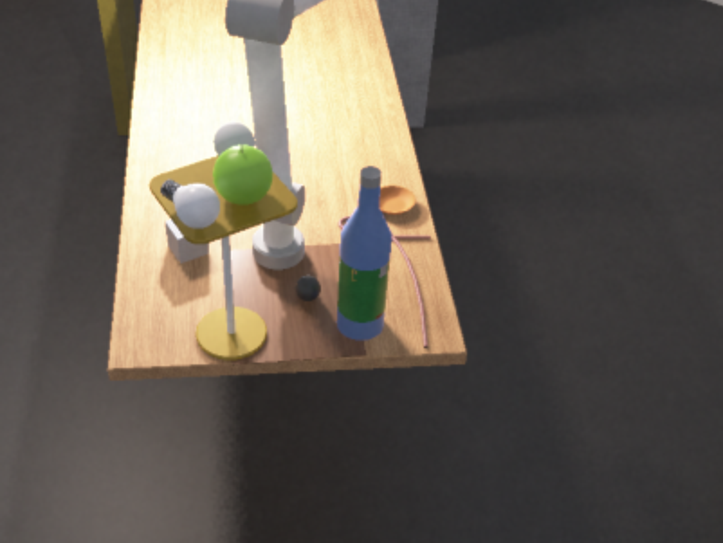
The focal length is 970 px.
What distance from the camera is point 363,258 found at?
4.655 feet

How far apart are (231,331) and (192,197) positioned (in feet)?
1.11

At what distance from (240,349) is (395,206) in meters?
0.45

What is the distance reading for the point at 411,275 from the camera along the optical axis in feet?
5.41

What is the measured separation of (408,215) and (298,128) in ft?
1.11

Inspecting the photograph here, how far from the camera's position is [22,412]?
7.416 ft

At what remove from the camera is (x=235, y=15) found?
50.72 inches

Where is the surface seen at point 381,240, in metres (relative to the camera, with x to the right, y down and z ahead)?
(0.028, -0.044, 1.412)

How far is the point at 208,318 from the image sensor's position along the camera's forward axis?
154.3 centimetres

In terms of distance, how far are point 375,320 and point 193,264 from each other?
0.35 meters

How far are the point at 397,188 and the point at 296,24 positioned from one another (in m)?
0.66

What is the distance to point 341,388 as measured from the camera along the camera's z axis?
7.778 ft

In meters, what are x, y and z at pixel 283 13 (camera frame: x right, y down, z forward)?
(-0.103, -0.342, 1.295)

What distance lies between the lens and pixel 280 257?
5.329ft

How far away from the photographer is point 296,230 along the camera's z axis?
167.2 cm

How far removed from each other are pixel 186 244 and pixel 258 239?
12.3cm

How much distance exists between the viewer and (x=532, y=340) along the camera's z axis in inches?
99.46

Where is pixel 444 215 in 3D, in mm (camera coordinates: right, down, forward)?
(241, -163, 2880)
